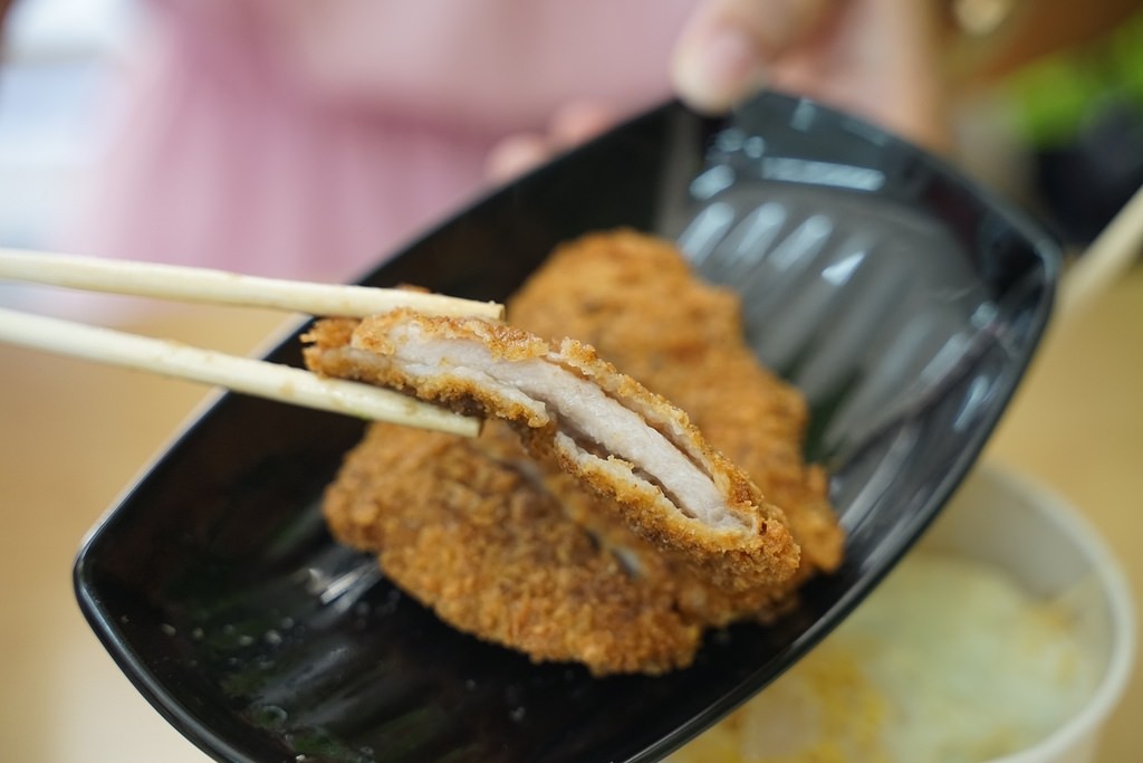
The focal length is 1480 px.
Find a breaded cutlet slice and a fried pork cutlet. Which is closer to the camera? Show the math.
Breaded cutlet slice: at (579, 432), depth ≈ 27.8 cm
Fried pork cutlet: at (562, 528), depth ≈ 32.1 cm
Depths: 27.8 < 32.1
Closer to the camera: breaded cutlet slice
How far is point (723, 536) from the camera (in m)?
0.271
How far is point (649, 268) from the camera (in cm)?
39.1
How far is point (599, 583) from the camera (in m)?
0.314
